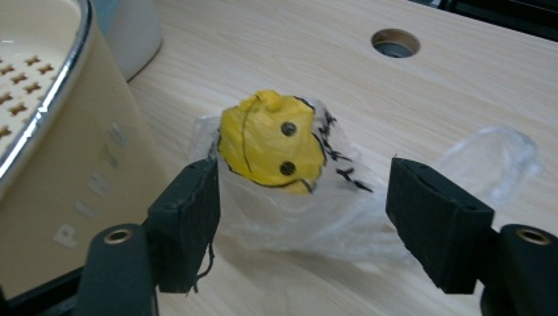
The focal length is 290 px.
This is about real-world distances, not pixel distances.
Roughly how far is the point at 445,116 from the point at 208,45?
24.1cm

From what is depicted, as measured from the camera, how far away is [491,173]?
0.21m

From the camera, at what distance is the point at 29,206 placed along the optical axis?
81 millimetres

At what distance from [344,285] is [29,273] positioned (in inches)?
5.92

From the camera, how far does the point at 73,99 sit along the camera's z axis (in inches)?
3.61

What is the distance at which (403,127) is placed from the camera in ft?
0.78

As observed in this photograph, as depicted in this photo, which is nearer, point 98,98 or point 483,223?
point 483,223

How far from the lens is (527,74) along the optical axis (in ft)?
0.88

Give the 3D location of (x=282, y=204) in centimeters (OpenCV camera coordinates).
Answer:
(0.2, 2.5, 15.2)

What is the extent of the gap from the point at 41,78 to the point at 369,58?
0.854ft

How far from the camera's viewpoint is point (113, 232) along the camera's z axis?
6.5 cm

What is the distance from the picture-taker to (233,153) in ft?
0.51

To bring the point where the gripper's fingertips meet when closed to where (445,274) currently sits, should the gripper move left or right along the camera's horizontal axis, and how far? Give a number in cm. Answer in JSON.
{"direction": "right", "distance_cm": 3.3}

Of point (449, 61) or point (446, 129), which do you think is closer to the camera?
point (446, 129)

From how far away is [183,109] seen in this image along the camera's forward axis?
25.5cm

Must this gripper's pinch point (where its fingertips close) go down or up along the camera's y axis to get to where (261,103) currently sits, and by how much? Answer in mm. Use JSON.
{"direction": "up", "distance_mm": 36}

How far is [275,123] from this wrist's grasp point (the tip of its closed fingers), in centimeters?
4.7

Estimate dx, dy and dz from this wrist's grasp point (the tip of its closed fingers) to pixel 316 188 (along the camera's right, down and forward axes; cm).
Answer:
(1.2, 1.0, 4.1)

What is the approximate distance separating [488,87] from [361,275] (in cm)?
21.4

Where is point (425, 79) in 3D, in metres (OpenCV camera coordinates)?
(0.138, -0.073, 0.267)

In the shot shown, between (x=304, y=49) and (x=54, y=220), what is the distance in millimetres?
263

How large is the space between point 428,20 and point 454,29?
0.096 ft

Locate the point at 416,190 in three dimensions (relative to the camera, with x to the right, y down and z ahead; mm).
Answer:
(40, 9, 83)

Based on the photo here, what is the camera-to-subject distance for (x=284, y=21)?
32.4cm

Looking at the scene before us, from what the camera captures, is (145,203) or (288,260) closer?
(145,203)

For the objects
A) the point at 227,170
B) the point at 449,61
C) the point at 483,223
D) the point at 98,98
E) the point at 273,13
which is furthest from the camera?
the point at 273,13

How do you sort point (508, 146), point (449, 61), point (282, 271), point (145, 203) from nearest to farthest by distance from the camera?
point (145, 203)
point (282, 271)
point (508, 146)
point (449, 61)
